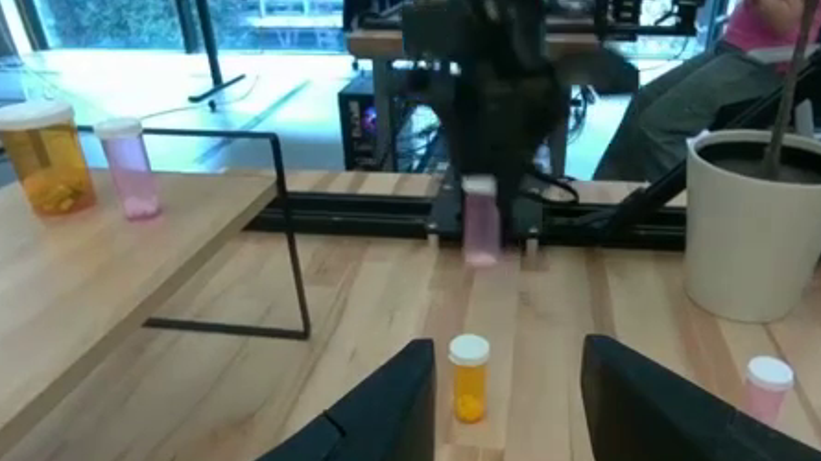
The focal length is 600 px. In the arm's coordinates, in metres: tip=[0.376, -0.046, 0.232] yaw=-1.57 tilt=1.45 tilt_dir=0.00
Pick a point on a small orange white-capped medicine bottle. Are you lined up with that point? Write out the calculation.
Small orange white-capped medicine bottle: pixel (469, 345)
Spot straight below the gripper: below the picture
Gap right in the picture ≈ 0.003 m
Gap up in the picture ≈ 0.246 m
Picture right, in the arm's axes = (cos(yaw), sin(yaw)) = (cos(-1.57), sin(-1.57)) = (0.001, -1.000)
Picture up, in the arm's axes = (-sin(yaw), cos(yaw)) = (1.000, 0.001)
Move = gap right × picture right + gap up × picture up = 0.003 × (0.001, -1.000) + 0.246 × (1.000, 0.001) = (0.246, -0.003) m
Target = tip + move = (0.376, -0.046) + (0.246, -0.003) = (0.622, -0.049) m
Distance to move = √(0.246² + (-0.003)²) = 0.246 m
Lined up (within 0.02 m)? 0.246 ≥ 0.02, so no
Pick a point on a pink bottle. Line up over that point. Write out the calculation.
Pink bottle: pixel (120, 131)
Spot straight below the gripper: below the picture
Gap right in the picture ≈ -0.210 m
Gap up in the picture ≈ 0.264 m
Picture right, in the arm's axes = (cos(yaw), sin(yaw)) = (cos(-1.57), sin(-1.57)) = (0.001, -1.000)
Picture up, in the arm's axes = (-sin(yaw), cos(yaw)) = (1.000, 0.001)
Move = gap right × picture right + gap up × picture up = -0.210 × (0.001, -1.000) + 0.264 × (1.000, 0.001) = (0.264, 0.210) m
Target = tip + move = (0.376, -0.046) + (0.264, 0.210) = (0.640, 0.164) m
Distance to move = √(0.264² + 0.210²) = 0.337 m
Already lined up (within 0.02 m)? 0.337 ≥ 0.02, so no
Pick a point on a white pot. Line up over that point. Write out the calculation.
White pot: pixel (764, 224)
Spot straight below the gripper: below the picture
Gap right in the picture ≈ 0.239 m
Gap up in the picture ≈ 0.346 m
Picture right, in the arm's axes = (cos(yaw), sin(yaw)) = (cos(-1.57), sin(-1.57)) = (0.001, -1.000)
Picture up, in the arm's axes = (-sin(yaw), cos(yaw)) = (1.000, 0.001)
Move = gap right × picture right + gap up × picture up = 0.239 × (0.001, -1.000) + 0.346 × (1.000, 0.001) = (0.346, -0.239) m
Target = tip + move = (0.376, -0.046) + (0.346, -0.239) = (0.722, -0.285) m
Distance to move = √(0.346² + (-0.239)²) = 0.421 m
Already lined up (within 0.02 m)? 0.421 ≥ 0.02, so no
